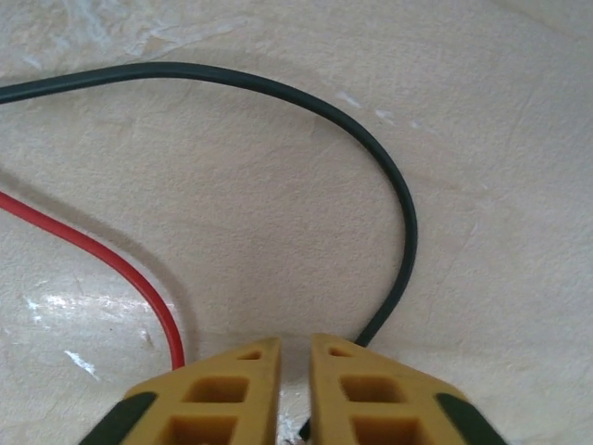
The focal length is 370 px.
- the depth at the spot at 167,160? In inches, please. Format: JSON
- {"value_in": 3.4}
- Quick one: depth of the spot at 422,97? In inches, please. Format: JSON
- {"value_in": 3.5}
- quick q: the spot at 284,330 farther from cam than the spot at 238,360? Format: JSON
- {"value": true}
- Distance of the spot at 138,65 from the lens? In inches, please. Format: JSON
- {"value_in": 3.2}
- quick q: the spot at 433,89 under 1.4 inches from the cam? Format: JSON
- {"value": false}
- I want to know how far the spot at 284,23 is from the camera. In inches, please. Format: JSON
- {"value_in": 3.3}
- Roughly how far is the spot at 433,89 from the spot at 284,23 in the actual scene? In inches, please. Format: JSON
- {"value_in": 1.5}
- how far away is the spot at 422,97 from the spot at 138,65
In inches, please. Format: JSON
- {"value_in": 2.7}
